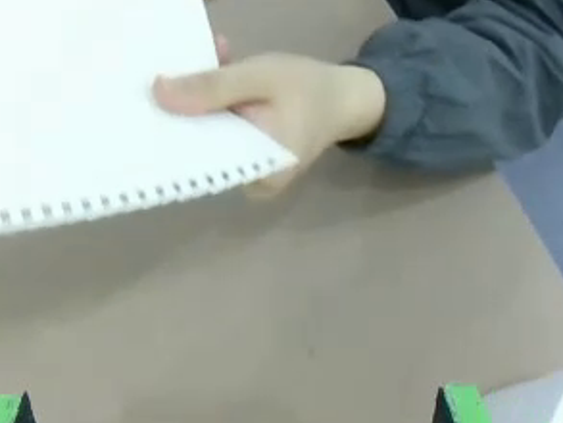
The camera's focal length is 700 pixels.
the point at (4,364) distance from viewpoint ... 16.8 in.
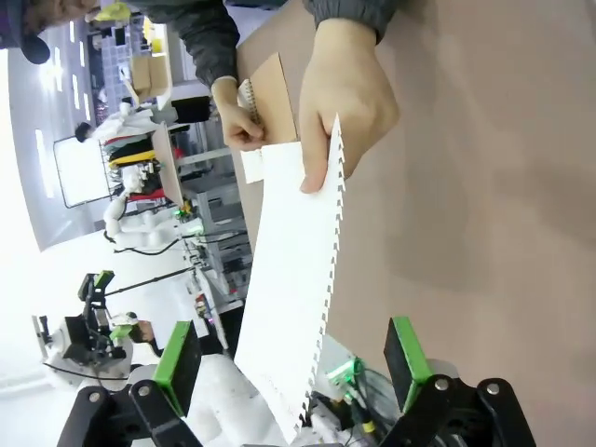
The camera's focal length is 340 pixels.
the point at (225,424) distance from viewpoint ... 29.3 in.
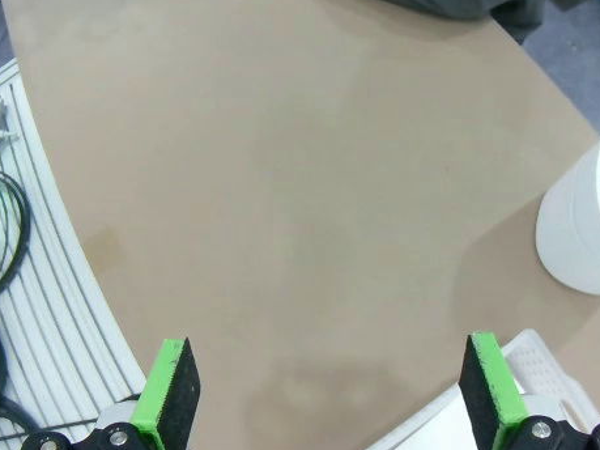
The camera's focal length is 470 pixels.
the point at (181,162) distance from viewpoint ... 20.5 in.
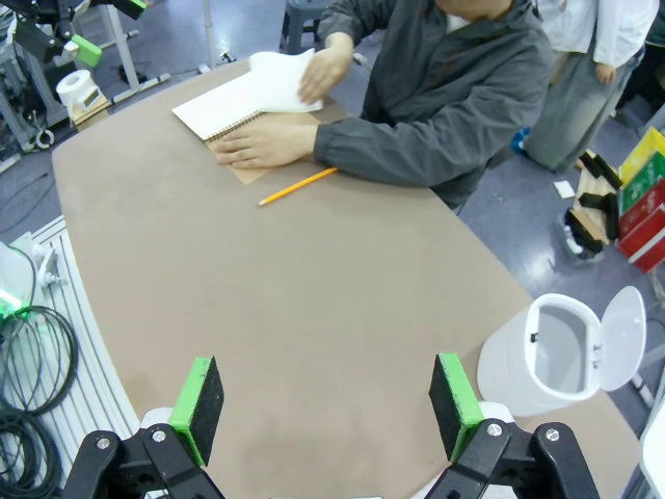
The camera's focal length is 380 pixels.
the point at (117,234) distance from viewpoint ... 22.3 in.
